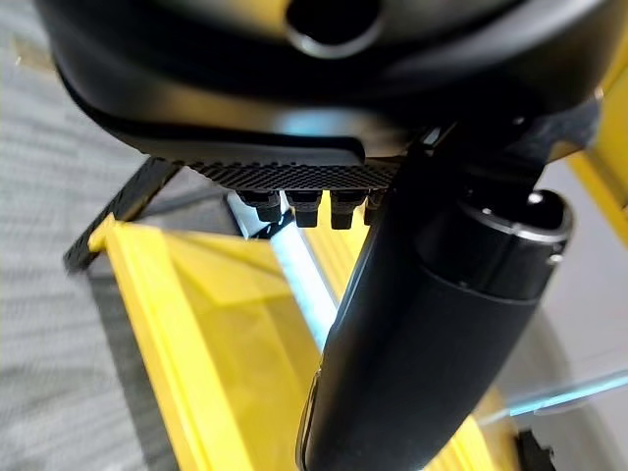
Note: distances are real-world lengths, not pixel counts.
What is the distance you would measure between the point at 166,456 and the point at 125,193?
0.530 m

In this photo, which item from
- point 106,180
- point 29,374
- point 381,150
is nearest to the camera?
point 381,150

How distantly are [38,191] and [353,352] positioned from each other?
86.8cm

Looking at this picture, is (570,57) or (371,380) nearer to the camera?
(570,57)

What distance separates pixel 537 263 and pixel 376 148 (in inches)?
1.94

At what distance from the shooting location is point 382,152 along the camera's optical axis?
7.1 centimetres

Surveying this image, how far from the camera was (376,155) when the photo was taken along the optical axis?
0.073m

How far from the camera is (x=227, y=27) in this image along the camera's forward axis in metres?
0.045

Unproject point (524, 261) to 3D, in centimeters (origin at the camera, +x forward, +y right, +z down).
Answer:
(7.4, 4.9, 0.4)

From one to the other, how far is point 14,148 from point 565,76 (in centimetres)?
97.6

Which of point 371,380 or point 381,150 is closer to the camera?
point 381,150

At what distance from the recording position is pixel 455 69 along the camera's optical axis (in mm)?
47

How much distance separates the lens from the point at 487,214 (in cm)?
7.2

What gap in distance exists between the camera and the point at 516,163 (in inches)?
2.57

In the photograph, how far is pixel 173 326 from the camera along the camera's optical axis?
53.7 cm

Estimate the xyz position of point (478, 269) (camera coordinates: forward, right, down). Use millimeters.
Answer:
(77, 40, 6)

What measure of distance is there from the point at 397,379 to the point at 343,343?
21 mm

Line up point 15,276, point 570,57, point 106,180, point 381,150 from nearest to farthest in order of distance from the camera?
point 570,57 < point 381,150 < point 15,276 < point 106,180

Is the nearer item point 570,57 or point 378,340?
point 570,57

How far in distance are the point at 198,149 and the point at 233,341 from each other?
24.14 inches

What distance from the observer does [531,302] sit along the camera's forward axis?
0.262 ft

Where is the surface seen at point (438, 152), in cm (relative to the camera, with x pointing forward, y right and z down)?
(6.9, 2.6, -2.2)

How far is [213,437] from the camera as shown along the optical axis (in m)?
0.492
